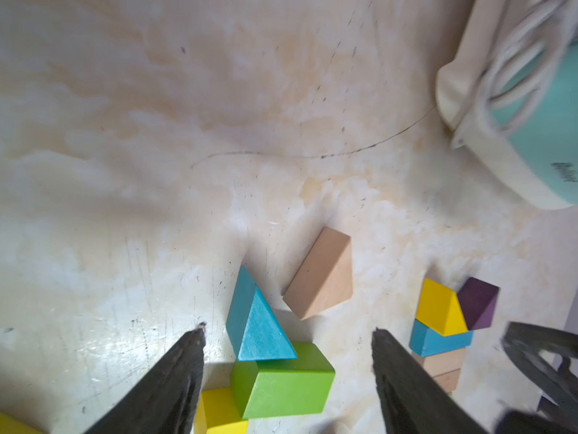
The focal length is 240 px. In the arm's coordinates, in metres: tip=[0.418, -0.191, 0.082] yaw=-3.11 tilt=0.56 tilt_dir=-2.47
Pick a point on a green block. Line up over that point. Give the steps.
Green block: pixel (277, 387)
Spot straight below the gripper: (249, 297)
Offset right in the picture ≈ 0.015 m
Offset up in the picture ≈ -0.057 m
Picture right, in the arm's axes = (cos(yaw), sin(yaw)) = (cos(-3.11), sin(-3.11)) = (-1.000, -0.032)
Picture up, in the arm's axes = (-sin(yaw), cos(yaw)) = (0.032, -1.000)
Move = offset right × picture right + offset up × picture up = 0.015 × (-1.000, -0.032) + (-0.057) × (0.032, -1.000) = (-0.017, 0.057) m
New position = tip + move = (0.418, -0.191) + (-0.017, 0.057) = (0.401, -0.134) m
Length of the move = √((-0.017)² + 0.057²) = 0.059 m
Lined up to begin with (within 0.02 m)? 0.059 ≥ 0.02, so no
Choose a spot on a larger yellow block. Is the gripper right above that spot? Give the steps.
Larger yellow block: pixel (438, 314)
Spot straight below the gripper: (249, 297)
Offset right in the picture ≈ 0.186 m
Offset up in the picture ≈ -0.062 m
Picture right, in the arm's axes = (cos(yaw), sin(yaw)) = (cos(-3.11), sin(-3.11)) = (-1.000, -0.032)
Picture up, in the arm's axes = (-sin(yaw), cos(yaw)) = (0.032, -1.000)
Move = offset right × picture right + offset up × picture up = 0.186 × (-1.000, -0.032) + (-0.062) × (0.032, -1.000) = (-0.188, 0.056) m
New position = tip + move = (0.418, -0.191) + (-0.188, 0.056) = (0.230, -0.135) m
Length of the move = √((-0.188)² + 0.056²) = 0.196 m
Lined up (within 0.02 m)? 0.196 ≥ 0.02, so no
